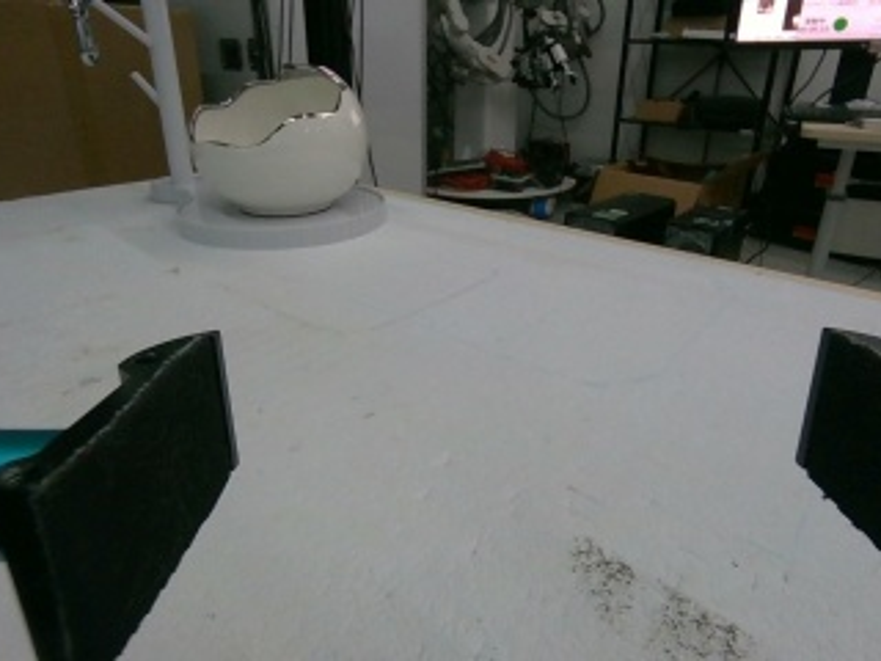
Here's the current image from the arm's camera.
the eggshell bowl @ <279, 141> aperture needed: 120 mm.
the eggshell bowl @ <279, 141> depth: 408 mm.
